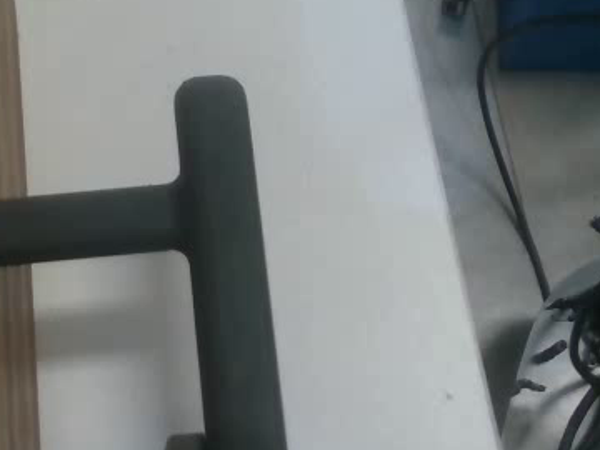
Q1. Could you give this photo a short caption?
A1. Dark T-shaped object over a white surface

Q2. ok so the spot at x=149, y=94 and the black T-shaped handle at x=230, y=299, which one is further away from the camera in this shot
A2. The spot at x=149, y=94

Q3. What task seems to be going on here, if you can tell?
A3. Unclear; no obvious task in progress

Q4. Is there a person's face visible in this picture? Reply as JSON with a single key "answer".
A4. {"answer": "no"}

